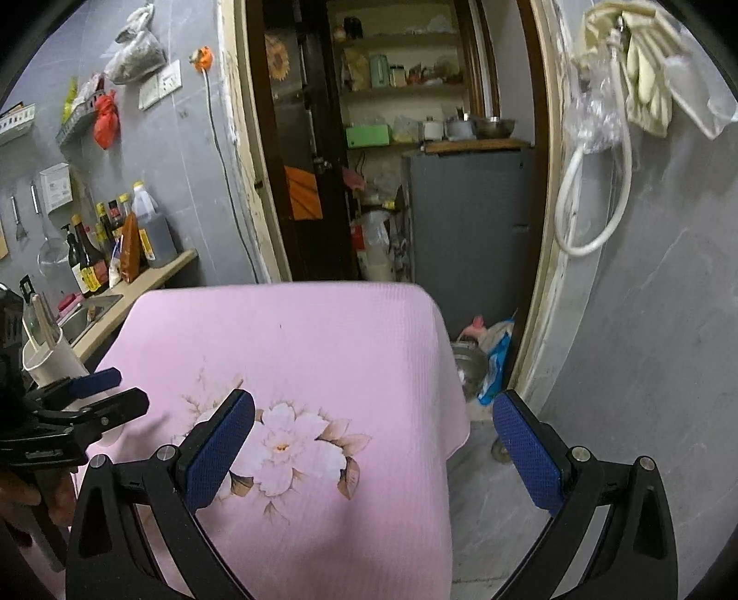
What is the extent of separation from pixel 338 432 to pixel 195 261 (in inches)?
28.60

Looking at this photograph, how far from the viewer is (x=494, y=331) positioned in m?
1.031

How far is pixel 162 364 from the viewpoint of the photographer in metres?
0.296

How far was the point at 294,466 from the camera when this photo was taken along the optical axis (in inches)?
7.44

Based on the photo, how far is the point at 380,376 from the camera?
25.4 cm

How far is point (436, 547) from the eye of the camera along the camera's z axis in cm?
13.3

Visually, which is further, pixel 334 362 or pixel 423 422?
pixel 334 362

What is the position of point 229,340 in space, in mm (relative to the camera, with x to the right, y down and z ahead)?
(-177, 37, 324)

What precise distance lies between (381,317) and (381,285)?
0.064 m

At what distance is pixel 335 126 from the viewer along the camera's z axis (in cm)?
121.2

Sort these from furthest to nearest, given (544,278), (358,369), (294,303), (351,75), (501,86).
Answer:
(351,75) > (501,86) > (544,278) > (294,303) > (358,369)

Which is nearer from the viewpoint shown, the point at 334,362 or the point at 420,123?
the point at 334,362

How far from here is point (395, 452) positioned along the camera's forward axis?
0.190 m

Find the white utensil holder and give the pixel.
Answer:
[50, 360]

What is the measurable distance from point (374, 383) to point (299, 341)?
10.7 cm

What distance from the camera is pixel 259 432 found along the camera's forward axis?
21.9cm

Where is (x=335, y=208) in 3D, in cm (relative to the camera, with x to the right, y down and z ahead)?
(-17.9, -52.1, 136.3)

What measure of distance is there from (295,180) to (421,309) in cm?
124.1
